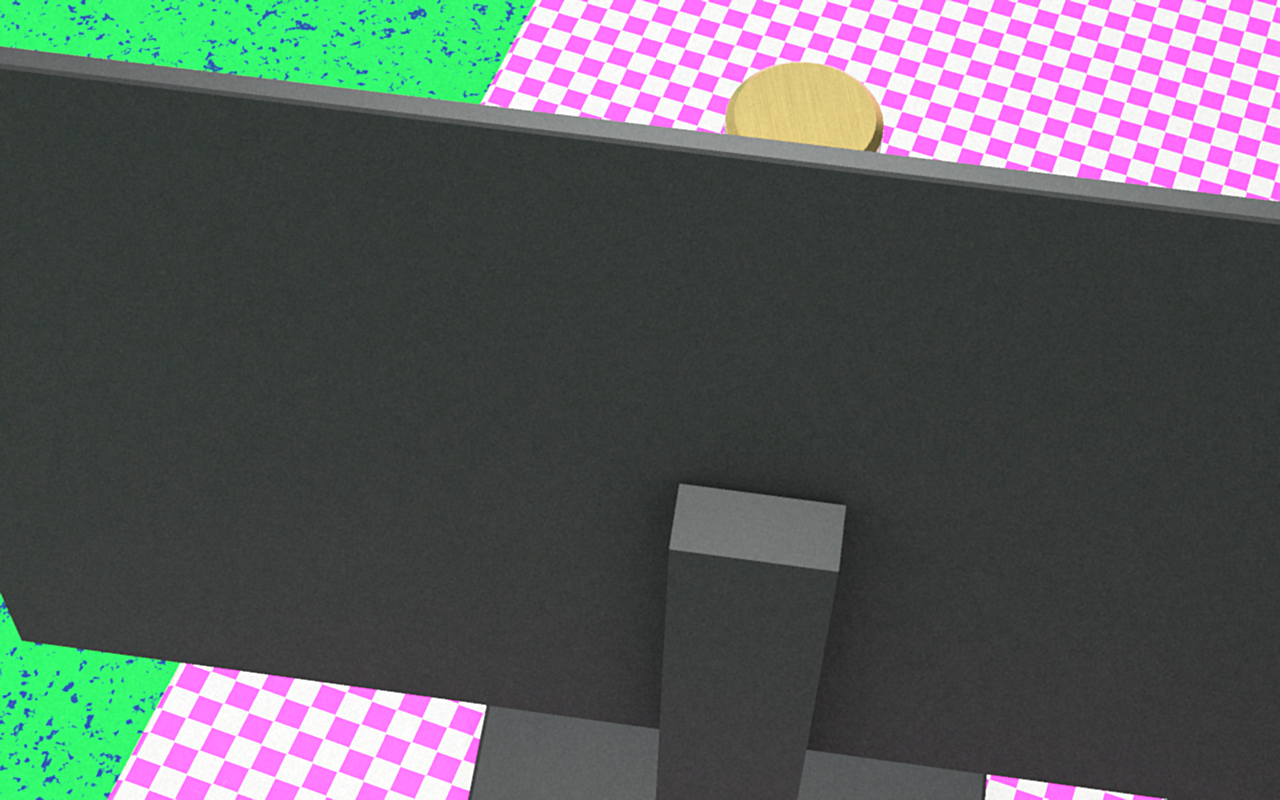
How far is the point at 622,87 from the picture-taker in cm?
122.3

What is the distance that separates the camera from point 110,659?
206.7 cm

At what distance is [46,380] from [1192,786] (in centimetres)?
45.8

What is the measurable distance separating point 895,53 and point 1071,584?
0.521m

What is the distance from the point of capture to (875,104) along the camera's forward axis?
1.077 meters

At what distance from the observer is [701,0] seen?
1.258 m

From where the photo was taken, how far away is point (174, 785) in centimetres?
100.0

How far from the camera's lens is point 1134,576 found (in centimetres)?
77.1

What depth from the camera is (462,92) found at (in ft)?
8.004

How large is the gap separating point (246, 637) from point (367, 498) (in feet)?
0.439

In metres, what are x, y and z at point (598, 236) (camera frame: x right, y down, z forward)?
(-0.012, -0.047, 0.658)

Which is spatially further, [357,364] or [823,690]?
[823,690]

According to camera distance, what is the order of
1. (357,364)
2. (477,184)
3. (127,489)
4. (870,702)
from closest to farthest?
(477,184) < (357,364) < (127,489) < (870,702)

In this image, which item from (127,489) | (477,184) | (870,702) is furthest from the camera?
(870,702)

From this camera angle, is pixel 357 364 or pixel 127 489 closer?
pixel 357 364

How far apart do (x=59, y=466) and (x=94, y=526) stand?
4.1 cm

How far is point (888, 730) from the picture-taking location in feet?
2.929

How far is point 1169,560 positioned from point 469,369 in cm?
23.8

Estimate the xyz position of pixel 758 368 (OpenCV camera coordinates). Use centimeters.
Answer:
(3.6, -1.0, 70.1)

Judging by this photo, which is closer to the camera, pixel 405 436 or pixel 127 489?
pixel 405 436

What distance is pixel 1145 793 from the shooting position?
0.906 meters

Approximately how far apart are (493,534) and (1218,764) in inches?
11.55

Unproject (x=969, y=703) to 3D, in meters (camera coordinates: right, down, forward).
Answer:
(0.123, 0.113, 0.864)
